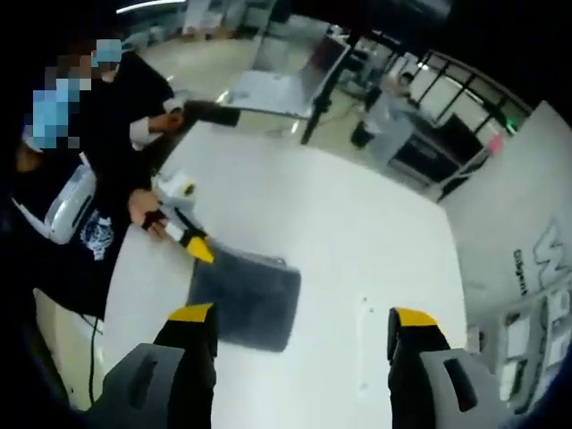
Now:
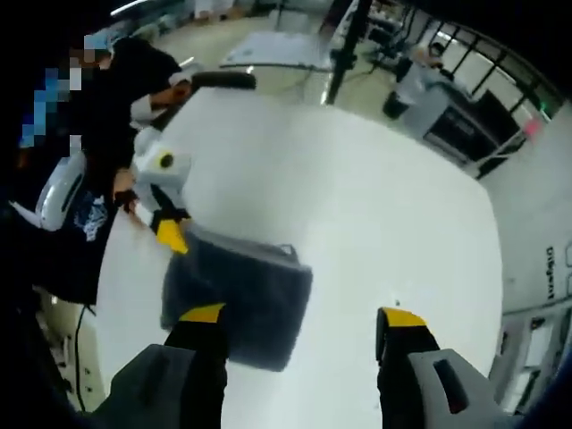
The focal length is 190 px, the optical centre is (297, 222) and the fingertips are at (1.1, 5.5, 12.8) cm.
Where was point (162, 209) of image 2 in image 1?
[189, 228]
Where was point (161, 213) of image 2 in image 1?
[190, 231]
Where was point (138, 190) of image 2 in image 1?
[166, 211]
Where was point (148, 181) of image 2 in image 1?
[173, 205]
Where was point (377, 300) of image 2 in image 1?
[355, 299]
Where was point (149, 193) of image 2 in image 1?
[175, 214]
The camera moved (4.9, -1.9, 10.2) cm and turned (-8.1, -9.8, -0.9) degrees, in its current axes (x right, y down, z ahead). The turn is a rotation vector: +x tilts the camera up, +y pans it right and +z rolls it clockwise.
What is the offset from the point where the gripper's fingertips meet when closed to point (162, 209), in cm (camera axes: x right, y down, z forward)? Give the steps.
Match in image 1: (189, 228)
Lens distortion: too large to triangulate
Depth by eye ≈ 20.2 cm
Right of the camera ≈ -17.8 cm
Down from the camera ≈ -1.7 cm
Offset = (right, down, depth) − fingertips = (-17.8, -1.7, 20.2) − (1.1, 5.5, 12.8) = (-18.9, -7.2, 7.4) cm
If I closed now, would that point be between the fingertips? no
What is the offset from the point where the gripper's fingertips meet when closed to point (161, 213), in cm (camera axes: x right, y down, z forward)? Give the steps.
Match in image 1: (190, 231)
Lens distortion: too large to triangulate
Depth by eye ≈ 19.4 cm
Right of the camera ≈ -17.2 cm
Down from the camera ≈ -1.2 cm
Offset = (right, down, depth) − fingertips = (-17.2, -1.2, 19.4) − (1.1, 5.5, 12.8) = (-18.3, -6.7, 6.6) cm
If I closed now, would that point be between the fingertips? no
